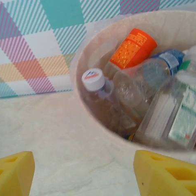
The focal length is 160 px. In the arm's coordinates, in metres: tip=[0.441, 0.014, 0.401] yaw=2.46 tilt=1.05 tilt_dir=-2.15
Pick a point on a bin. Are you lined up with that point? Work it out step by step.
Bin: at (164, 24)
Where the gripper would land, going straight down: (109, 193)
Gap right in the picture ≈ 0.143 m
Gap up in the picture ≈ 0.265 m
Picture right, in the arm's axes = (cos(yaw), sin(yaw)) = (cos(2.46), sin(2.46)) = (-0.777, 0.630)
Picture up, in the arm's axes = (-sin(yaw), cos(yaw)) = (-0.630, -0.777)
Move = gap right * picture right + gap up * picture up = 0.143 * (-0.777, 0.630) + 0.265 * (-0.630, -0.777) = (-0.278, -0.116) m
Goal = tip + move = (0.441, 0.014) + (-0.278, -0.116) = (0.163, -0.102) m
Length of the move = sqrt((-0.278)^2 + (-0.116)^2) = 0.301 m
Lined up (within 0.02 m)? 0.301 >= 0.02, so no
